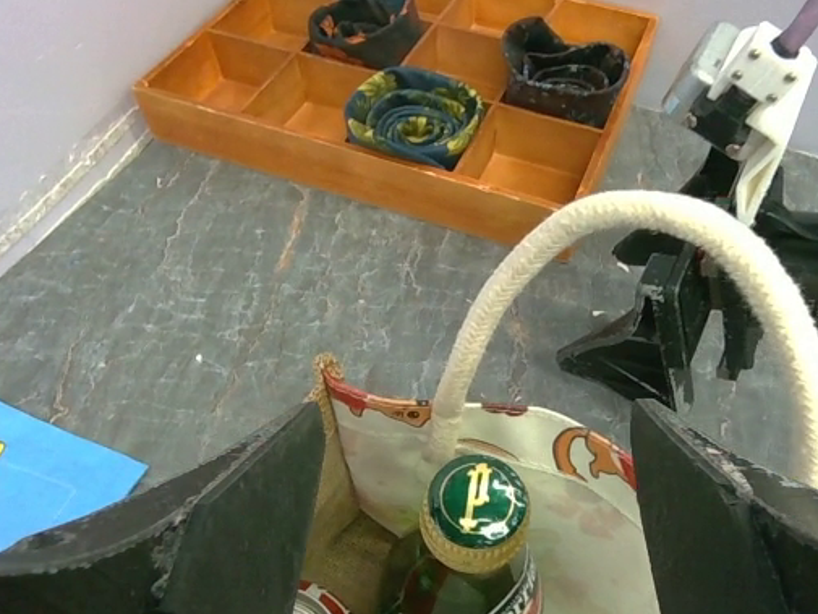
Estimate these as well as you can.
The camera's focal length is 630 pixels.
gripper opening for the cap = 3 cm
depth reading for the blue sheet at pixel (29,478) = 34 cm
